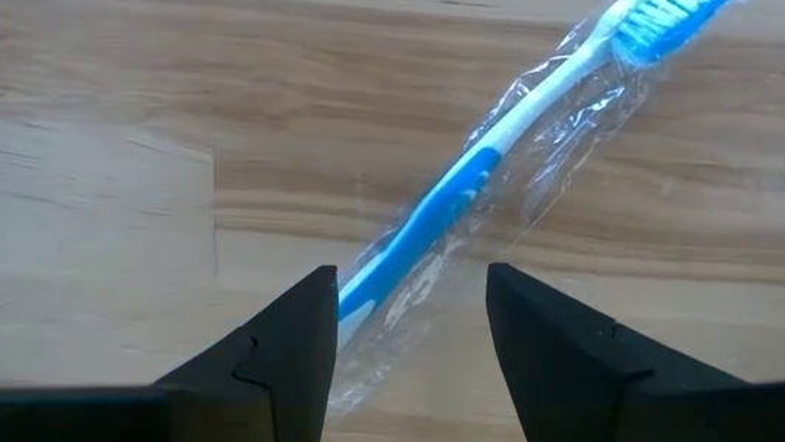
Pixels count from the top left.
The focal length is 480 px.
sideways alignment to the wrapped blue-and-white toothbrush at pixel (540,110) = Right: 2.9cm
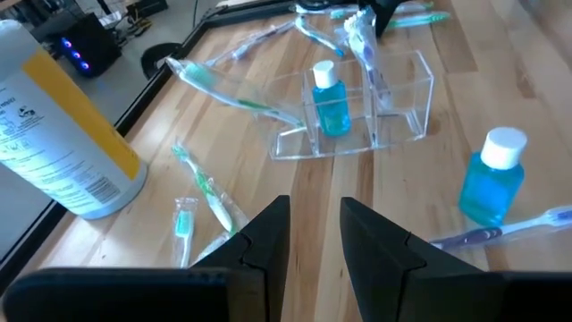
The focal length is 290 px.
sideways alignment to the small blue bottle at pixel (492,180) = Right: 14.3cm
